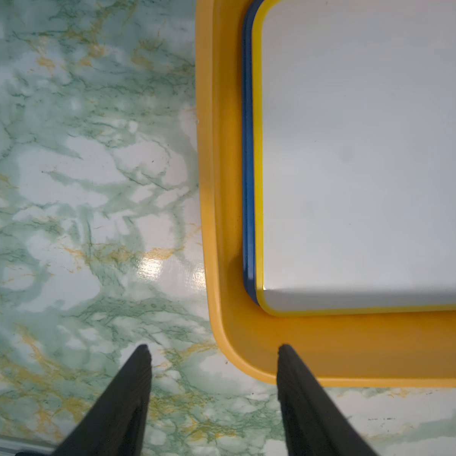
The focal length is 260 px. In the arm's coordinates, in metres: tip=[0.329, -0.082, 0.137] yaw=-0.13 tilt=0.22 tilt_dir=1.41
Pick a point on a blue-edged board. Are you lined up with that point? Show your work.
Blue-edged board: pixel (248, 158)
Where the gripper would land: (207, 280)
Gap right in the image ≈ 0.029 m
Gap up in the image ≈ 0.063 m
Image right, in the arm's axes = (cos(yaw), sin(yaw)) = (cos(-0.13), sin(-0.13)) = (0.992, -0.130)
Image up, in the arm's axes = (-sin(yaw), cos(yaw)) = (0.130, 0.992)
Move = gap right × image right + gap up × image up = 0.029 × (0.992, -0.130) + 0.063 × (0.130, 0.992) = (0.037, 0.059) m
Target = tip + move = (0.329, -0.082) + (0.037, 0.059) = (0.366, -0.023) m
Distance to move = √(0.037² + 0.059²) = 0.070 m
Lined up (within 0.02 m)? 0.070 ≥ 0.02, so no
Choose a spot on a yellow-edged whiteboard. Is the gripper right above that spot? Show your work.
Yellow-edged whiteboard: pixel (404, 158)
Where the gripper would land: (207, 280)
Gap right in the image ≈ 0.133 m
Gap up in the image ≈ 0.064 m
Image right, in the arm's axes = (cos(yaw), sin(yaw)) = (cos(-0.13), sin(-0.13)) = (0.992, -0.130)
Image up, in the arm's axes = (-sin(yaw), cos(yaw)) = (0.130, 0.992)
Move = gap right × image right + gap up × image up = 0.133 × (0.992, -0.130) + 0.064 × (0.130, 0.992) = (0.140, 0.046) m
Target = tip + move = (0.329, -0.082) + (0.140, 0.046) = (0.469, -0.036) m
Distance to move = √(0.140² + 0.046²) = 0.147 m
Lined up (within 0.02 m)? 0.147 ≥ 0.02, so no
